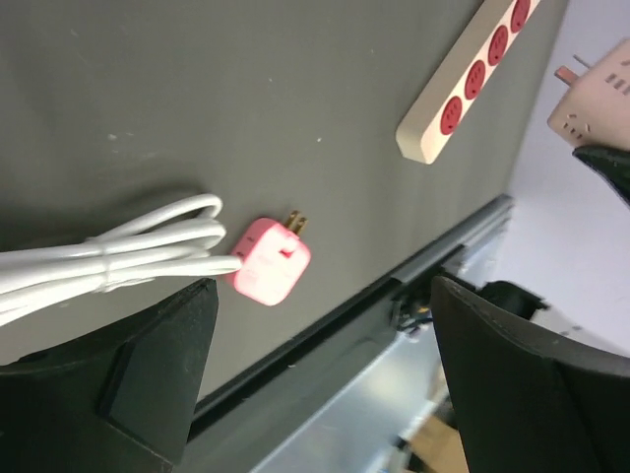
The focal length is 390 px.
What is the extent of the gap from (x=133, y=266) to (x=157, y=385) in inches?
4.25

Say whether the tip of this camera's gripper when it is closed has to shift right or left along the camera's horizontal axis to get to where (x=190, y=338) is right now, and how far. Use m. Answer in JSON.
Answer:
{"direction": "left", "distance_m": 0.041}

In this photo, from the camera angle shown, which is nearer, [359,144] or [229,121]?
[229,121]

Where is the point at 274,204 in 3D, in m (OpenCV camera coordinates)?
(-0.034, -0.024, 0.285)

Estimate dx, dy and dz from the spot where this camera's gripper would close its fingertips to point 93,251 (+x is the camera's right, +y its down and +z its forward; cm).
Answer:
(-10.4, -1.3, 2.3)

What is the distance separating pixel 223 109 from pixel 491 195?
22.01 inches

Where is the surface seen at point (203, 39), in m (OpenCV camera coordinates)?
(-0.060, -0.102, 0.197)

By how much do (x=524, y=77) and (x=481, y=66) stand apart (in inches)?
8.99

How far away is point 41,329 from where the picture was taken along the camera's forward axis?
0.651 feet

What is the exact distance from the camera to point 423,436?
156.37 inches

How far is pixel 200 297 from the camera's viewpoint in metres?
0.13

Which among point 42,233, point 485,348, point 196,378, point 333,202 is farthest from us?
point 333,202

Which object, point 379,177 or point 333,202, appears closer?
point 333,202

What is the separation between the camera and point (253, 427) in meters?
0.39

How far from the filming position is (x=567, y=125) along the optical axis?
275mm

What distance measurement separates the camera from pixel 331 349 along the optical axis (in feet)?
1.47

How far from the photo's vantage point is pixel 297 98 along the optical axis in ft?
0.85

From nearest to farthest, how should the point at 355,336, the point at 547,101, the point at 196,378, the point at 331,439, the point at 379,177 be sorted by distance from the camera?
the point at 196,378, the point at 379,177, the point at 355,336, the point at 331,439, the point at 547,101

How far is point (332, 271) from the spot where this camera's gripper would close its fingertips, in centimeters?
23.6

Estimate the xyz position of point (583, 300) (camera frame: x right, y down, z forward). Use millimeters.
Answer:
(509, 121, 736)

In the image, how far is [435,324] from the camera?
5.53 inches

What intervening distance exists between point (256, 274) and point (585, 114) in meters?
0.25

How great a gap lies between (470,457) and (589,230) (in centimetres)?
73.2

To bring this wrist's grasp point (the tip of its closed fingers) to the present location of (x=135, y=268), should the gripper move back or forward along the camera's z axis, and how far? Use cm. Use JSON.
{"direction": "forward", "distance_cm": 4.1}

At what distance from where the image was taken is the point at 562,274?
74.9 centimetres

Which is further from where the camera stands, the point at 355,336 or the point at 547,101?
the point at 547,101

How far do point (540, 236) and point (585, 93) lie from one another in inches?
22.62
